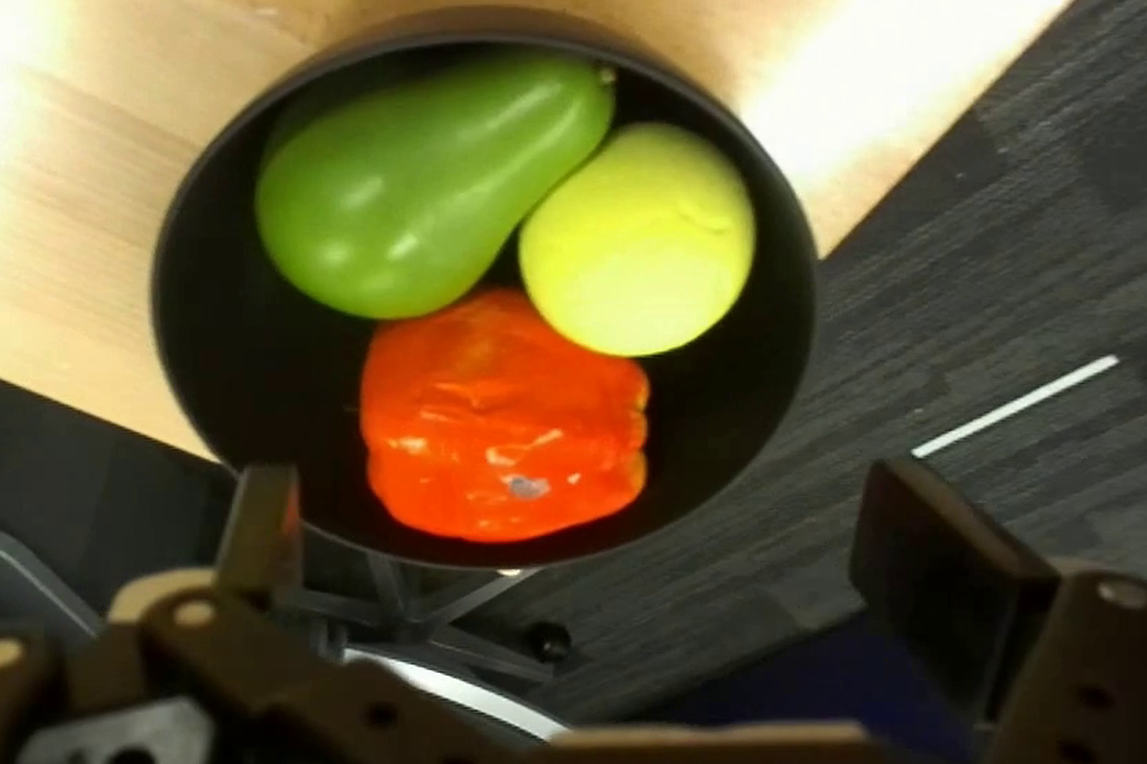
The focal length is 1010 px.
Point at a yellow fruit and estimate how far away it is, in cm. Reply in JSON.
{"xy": [641, 242], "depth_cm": 24.5}
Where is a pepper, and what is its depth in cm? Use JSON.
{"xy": [510, 428], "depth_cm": 26.8}
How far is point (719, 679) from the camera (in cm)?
189.8
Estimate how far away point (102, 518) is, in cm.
132.4
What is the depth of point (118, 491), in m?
1.381
